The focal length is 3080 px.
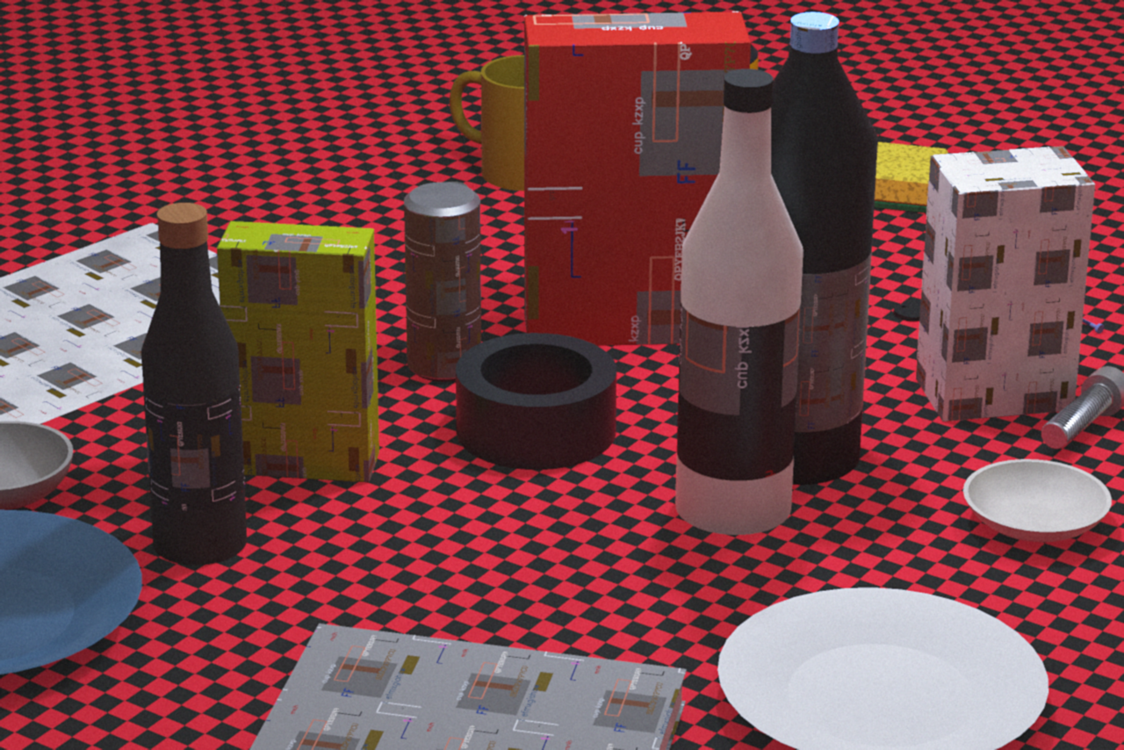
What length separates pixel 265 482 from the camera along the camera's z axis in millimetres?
2046

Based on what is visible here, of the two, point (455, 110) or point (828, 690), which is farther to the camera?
point (455, 110)

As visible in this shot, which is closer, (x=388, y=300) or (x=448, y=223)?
(x=448, y=223)

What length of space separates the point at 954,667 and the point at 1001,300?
1.123ft

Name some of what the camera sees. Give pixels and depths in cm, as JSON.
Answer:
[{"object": "bolt", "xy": [1086, 407], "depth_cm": 210.1}]

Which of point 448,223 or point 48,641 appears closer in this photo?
point 48,641

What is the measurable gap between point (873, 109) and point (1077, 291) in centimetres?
56.3

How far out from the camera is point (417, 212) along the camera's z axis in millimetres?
2119

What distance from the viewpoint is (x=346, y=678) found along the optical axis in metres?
1.793

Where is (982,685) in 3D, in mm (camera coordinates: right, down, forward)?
(248, 183, 1821)

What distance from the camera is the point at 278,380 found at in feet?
6.622

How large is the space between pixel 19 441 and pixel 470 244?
1.102 ft

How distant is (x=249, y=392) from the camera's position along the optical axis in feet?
6.642

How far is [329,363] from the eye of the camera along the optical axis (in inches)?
79.06

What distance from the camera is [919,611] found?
1879 millimetres

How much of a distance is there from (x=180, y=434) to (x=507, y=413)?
24.5 centimetres

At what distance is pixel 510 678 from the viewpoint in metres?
1.794

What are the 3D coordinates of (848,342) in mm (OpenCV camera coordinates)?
(187, -21, 2011)
